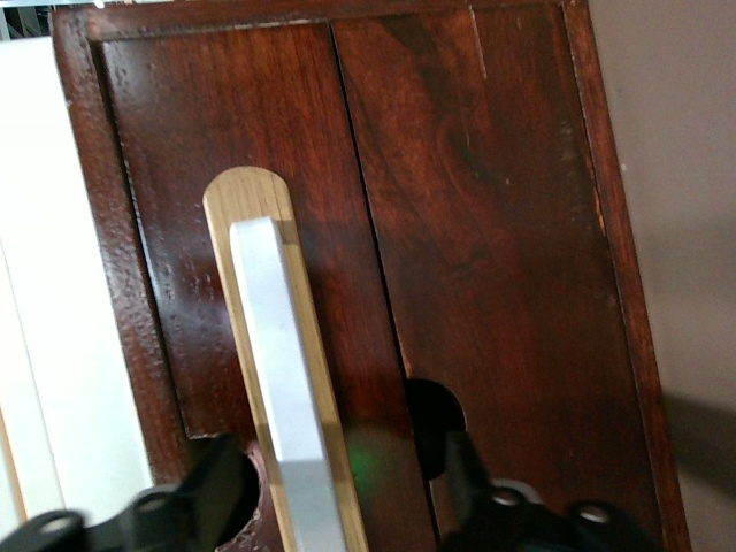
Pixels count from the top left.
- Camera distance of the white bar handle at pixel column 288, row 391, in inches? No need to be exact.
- 5 inches
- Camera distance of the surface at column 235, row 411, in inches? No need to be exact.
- 6 inches
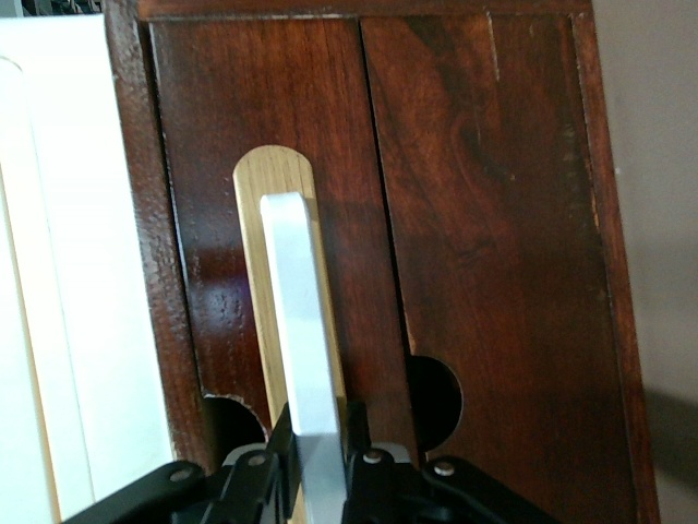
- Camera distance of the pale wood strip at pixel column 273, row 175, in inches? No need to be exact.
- 6 inches
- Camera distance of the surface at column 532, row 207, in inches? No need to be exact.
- 7 inches
